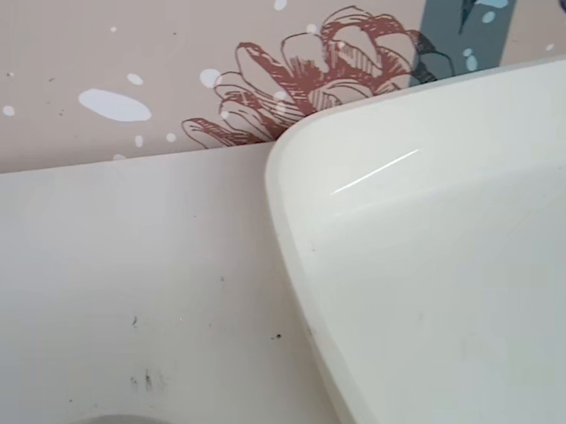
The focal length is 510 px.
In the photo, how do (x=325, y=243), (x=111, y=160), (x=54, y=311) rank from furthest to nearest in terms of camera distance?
1. (x=111, y=160)
2. (x=325, y=243)
3. (x=54, y=311)

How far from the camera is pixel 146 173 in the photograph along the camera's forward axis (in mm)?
458

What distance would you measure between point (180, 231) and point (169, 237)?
1.0cm

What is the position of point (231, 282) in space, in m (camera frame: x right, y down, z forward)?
(-0.041, 0.048, 0.386)

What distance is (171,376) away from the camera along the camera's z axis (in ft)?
1.09

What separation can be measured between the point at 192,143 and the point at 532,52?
329 mm

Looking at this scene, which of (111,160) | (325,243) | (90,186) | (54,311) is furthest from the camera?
(111,160)

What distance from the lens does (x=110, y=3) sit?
0.39 meters

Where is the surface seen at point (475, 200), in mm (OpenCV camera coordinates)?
(148, -10, 451)

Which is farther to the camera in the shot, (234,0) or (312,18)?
(312,18)

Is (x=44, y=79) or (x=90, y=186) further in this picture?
(x=90, y=186)

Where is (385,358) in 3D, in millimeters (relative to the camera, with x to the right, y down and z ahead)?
(60, 86, 345)

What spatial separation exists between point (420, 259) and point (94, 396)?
0.808 feet

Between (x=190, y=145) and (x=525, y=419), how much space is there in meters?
0.33

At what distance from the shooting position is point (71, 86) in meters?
0.42

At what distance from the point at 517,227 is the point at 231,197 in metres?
0.22

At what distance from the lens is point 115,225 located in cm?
41.4

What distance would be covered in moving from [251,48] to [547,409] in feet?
1.05

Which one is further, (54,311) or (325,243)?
(325,243)

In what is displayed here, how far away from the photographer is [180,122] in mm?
477

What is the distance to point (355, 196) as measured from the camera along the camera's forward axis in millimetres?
425

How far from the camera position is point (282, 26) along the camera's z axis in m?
0.45

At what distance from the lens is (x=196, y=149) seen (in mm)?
501
